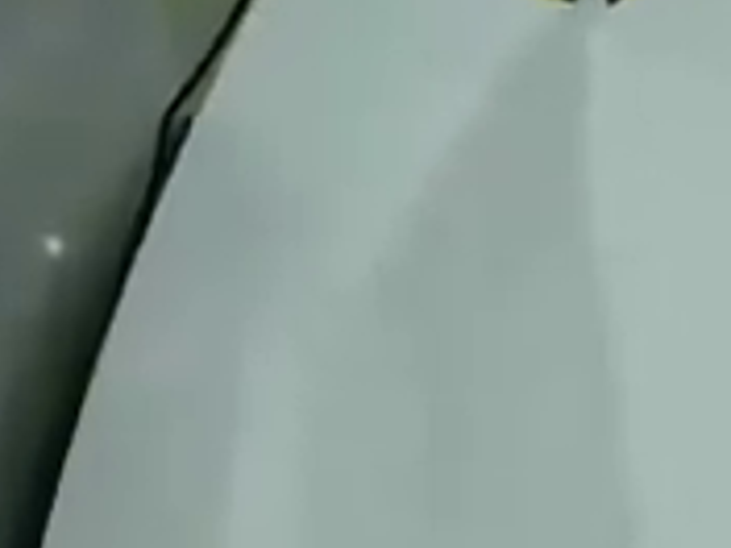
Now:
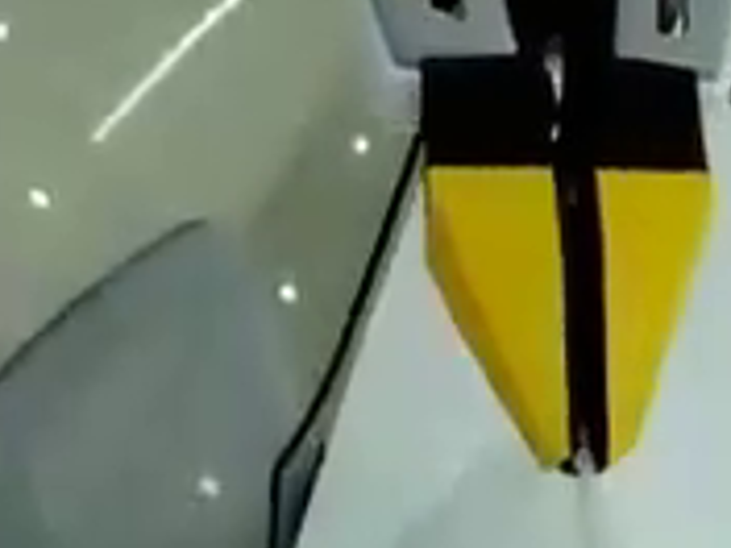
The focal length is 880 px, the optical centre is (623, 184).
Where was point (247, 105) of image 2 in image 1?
out of view
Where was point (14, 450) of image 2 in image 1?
out of view
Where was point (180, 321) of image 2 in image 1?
out of view
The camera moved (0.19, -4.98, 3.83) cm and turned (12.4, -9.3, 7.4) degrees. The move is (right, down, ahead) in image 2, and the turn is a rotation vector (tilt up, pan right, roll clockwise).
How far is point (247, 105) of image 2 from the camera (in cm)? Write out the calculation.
Match in image 1: out of view, so can't triangulate
Estimated depth ≈ 223.3 cm
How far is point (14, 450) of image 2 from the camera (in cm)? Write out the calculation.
Match in image 1: out of view, so can't triangulate
Estimated depth ≈ 26.2 cm
